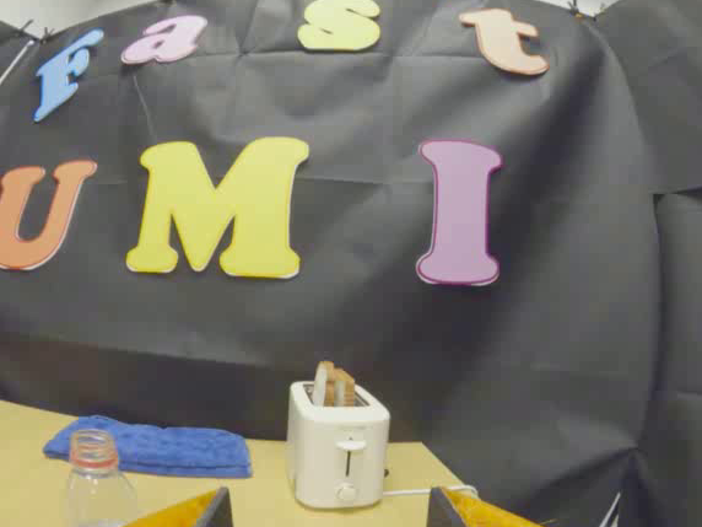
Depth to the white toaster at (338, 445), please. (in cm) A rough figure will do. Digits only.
44
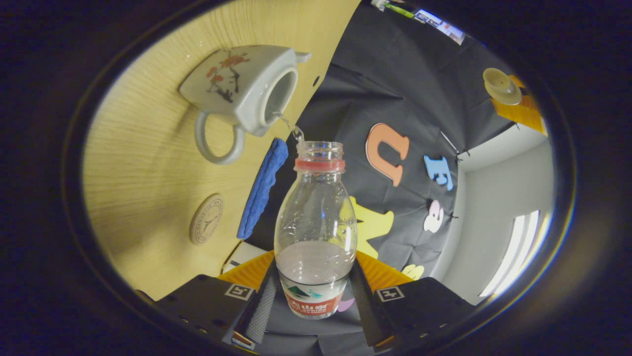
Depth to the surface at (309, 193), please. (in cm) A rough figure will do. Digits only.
10
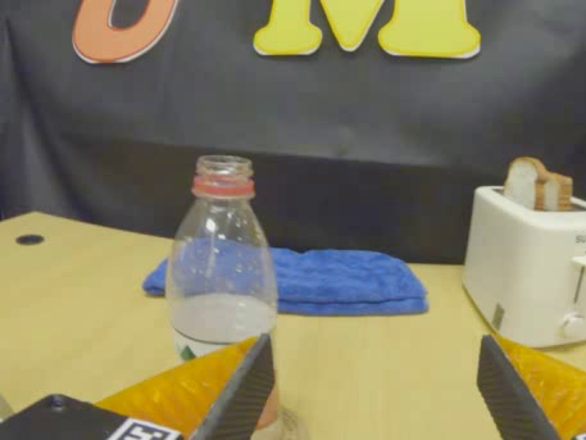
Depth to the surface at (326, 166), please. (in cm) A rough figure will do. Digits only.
63
